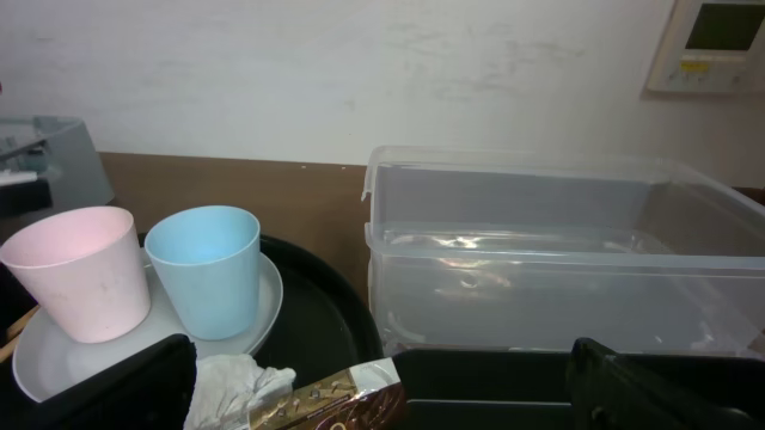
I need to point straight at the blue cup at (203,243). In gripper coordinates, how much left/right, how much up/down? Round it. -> 14 cm left, 8 cm down.
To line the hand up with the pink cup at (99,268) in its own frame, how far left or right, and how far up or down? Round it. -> 19 cm left, 7 cm down.
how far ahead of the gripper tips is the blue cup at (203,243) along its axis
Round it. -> Around 20 cm.
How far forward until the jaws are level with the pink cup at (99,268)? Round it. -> Around 15 cm.
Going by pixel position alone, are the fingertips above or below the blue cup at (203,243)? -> Below.
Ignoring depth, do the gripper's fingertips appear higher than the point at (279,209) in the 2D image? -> No.
